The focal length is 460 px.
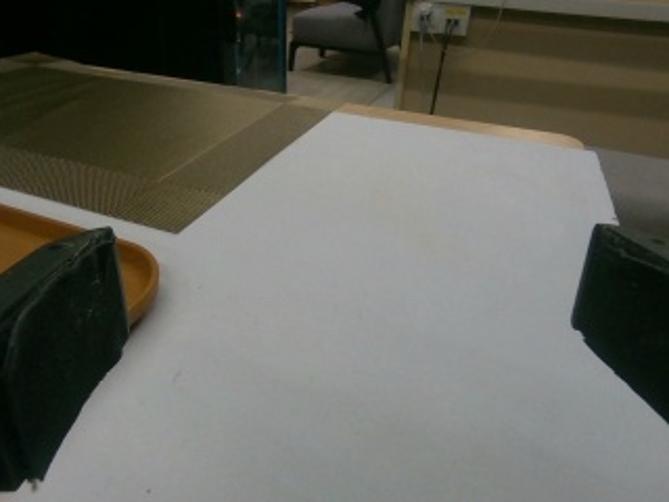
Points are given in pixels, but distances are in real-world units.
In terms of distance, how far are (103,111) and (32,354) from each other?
0.43 m

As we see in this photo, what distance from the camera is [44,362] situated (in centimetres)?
6.4

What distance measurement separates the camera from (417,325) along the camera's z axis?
0.20m

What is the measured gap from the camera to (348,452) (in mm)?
149

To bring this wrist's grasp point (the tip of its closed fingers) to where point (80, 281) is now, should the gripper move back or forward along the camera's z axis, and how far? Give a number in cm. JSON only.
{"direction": "back", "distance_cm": 4.0}

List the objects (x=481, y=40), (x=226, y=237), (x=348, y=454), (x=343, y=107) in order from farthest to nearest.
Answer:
1. (x=481, y=40)
2. (x=343, y=107)
3. (x=226, y=237)
4. (x=348, y=454)

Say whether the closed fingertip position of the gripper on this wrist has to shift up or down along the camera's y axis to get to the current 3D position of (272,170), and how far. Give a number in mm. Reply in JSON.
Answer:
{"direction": "up", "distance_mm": 65}

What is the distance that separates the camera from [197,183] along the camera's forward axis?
1.010ft

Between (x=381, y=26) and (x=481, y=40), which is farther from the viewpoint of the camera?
(x=381, y=26)

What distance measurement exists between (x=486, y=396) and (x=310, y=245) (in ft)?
0.40

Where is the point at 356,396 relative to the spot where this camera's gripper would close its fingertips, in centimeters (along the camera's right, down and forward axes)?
(0.4, 4.7, 5.5)

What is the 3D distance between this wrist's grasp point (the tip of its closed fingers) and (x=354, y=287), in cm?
10.9

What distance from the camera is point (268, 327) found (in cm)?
19.6

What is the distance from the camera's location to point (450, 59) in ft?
4.70

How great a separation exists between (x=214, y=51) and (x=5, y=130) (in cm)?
128.9

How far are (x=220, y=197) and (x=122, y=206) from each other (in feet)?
0.20

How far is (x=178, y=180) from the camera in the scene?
1.012 ft

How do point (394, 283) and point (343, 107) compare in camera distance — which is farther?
point (343, 107)

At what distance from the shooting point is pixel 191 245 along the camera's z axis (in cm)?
24.6

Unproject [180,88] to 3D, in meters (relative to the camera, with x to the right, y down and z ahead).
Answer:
(-0.174, -0.183, 0.505)

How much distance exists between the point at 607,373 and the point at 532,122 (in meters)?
1.44

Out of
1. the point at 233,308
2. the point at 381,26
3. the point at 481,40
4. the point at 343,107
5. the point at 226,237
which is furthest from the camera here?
the point at 381,26

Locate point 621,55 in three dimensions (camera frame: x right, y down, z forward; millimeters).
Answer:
(806, -549, 1298)

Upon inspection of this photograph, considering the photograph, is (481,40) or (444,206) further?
(481,40)

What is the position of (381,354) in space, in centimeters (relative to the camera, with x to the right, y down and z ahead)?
(1.9, 4.2, 18.6)

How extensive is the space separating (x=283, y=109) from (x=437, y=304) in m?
0.31

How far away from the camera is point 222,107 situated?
44.7cm
